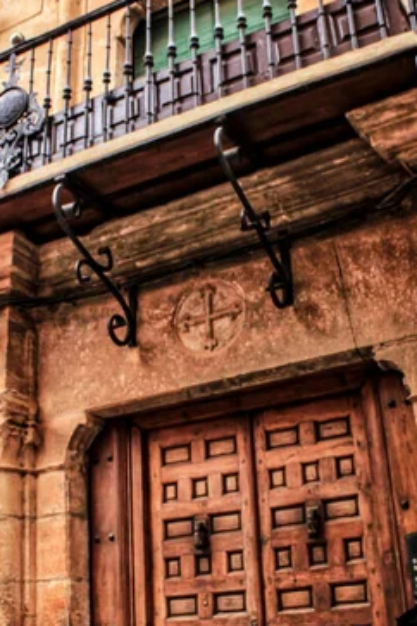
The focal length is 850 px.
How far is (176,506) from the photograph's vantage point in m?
4.35

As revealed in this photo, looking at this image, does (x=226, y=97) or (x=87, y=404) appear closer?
(x=226, y=97)

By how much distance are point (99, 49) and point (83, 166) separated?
1.94 metres

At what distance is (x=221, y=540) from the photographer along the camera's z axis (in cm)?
417

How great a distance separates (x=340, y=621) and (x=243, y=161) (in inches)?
84.5

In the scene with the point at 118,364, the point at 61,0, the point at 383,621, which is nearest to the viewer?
the point at 383,621

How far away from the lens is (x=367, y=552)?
12.5 feet

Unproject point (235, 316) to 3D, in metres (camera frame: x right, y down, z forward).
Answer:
(0.13, 0.02, 4.28)

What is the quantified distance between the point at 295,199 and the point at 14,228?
1.55 meters

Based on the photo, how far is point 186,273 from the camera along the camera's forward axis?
14.8ft

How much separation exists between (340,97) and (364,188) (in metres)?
0.53

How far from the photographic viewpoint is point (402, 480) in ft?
12.5

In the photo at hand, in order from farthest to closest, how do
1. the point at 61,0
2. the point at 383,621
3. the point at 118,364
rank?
the point at 61,0, the point at 118,364, the point at 383,621

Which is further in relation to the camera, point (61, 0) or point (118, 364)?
point (61, 0)

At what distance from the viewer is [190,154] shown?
13.2 feet

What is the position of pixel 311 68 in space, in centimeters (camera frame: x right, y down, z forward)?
(43, -103, 360)

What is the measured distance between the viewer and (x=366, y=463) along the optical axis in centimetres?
394

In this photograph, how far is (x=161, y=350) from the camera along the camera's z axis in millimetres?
4431

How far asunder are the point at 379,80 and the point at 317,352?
4.07 ft

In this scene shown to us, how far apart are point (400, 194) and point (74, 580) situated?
2.47m

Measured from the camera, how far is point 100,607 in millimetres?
4309

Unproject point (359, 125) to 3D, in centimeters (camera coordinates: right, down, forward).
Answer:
(67, -83, 378)

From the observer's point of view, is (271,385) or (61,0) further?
(61,0)
